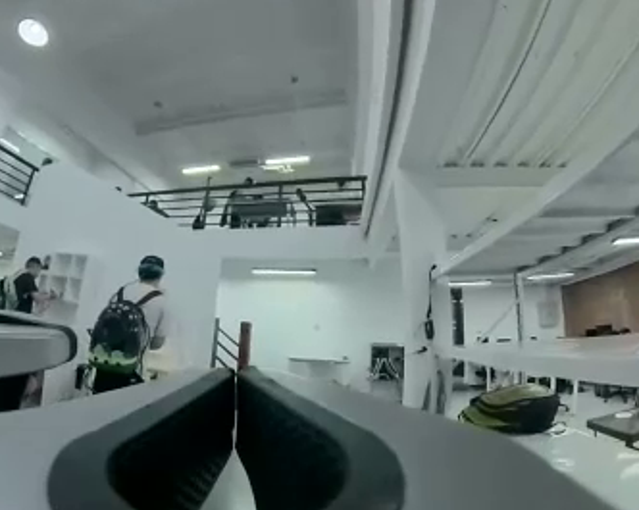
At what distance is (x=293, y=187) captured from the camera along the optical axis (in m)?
5.059

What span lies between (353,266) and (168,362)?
151.32 inches

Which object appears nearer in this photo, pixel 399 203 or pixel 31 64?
pixel 399 203

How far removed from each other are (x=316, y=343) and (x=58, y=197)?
16.852ft

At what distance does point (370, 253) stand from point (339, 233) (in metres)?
0.562

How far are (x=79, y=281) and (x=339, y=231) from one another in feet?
12.617

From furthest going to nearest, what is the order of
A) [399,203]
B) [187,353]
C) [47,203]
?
[47,203] > [187,353] > [399,203]

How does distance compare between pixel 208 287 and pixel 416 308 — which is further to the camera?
pixel 208 287

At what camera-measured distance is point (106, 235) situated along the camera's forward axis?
3117 mm

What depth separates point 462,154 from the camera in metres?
2.432

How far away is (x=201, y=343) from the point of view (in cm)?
286.2

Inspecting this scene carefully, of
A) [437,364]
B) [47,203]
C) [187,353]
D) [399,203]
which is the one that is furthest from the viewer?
[47,203]

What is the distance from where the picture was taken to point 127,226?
10.410ft

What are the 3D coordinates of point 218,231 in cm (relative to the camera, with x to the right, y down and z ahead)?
(-176.1, -39.6, 488.5)

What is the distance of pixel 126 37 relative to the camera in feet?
10.835

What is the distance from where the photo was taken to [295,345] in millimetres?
5362

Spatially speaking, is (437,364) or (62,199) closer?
(437,364)

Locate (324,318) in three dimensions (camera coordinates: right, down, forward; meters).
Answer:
(0.107, 1.172, 5.461)

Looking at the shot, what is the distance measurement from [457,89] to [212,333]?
2.932 m

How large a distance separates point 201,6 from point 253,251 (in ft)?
13.168

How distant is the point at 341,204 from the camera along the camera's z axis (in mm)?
4983

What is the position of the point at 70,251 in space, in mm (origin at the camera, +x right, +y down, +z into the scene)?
(-3364, 18, 3033)

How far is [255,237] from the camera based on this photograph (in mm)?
4830
